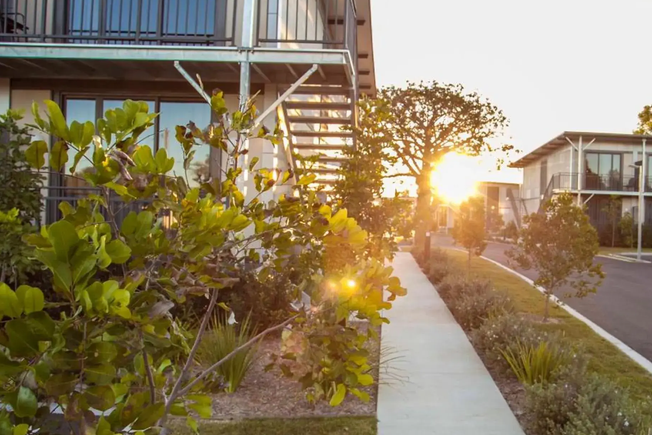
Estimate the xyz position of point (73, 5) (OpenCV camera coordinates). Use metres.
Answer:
(-4.18, -3.55, 10.85)

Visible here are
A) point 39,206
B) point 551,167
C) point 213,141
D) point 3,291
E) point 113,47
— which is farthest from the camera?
point 551,167

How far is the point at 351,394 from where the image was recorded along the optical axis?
20.3 feet

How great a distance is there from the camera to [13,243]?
6.99 meters

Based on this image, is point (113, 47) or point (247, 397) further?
point (113, 47)

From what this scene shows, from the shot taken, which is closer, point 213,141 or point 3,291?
point 3,291

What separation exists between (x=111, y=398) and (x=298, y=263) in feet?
4.50

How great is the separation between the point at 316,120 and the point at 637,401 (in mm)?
7553

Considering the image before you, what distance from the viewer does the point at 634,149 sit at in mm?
40104

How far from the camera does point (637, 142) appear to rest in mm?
39854

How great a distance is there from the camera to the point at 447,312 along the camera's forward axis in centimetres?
1049

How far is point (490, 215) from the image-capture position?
55.2 m

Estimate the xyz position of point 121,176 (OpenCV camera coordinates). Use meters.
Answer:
(-0.72, -0.14, 2.26)

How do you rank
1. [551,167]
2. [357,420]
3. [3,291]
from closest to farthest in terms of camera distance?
[3,291] < [357,420] < [551,167]

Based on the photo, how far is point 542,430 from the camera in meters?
4.68

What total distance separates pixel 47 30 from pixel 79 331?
34.3 ft

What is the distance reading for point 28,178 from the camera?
7615 mm

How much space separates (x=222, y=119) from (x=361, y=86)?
20.8 metres

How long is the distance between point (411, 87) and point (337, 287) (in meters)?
22.6

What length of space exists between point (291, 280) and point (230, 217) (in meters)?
2.28

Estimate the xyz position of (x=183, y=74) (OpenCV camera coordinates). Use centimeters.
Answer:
(-169, -173, 763)

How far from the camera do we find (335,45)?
10.5m

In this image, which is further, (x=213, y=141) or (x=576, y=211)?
(x=576, y=211)
